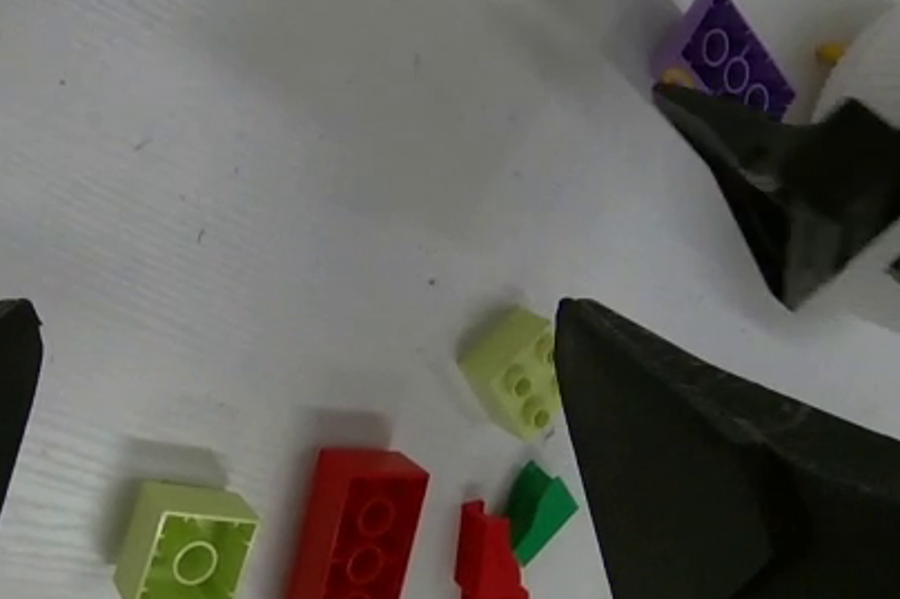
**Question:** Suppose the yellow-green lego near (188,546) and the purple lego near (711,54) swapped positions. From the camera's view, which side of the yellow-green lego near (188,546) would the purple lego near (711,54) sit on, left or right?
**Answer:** Left.

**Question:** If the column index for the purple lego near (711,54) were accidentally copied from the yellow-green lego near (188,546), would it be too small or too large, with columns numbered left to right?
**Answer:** Too small.

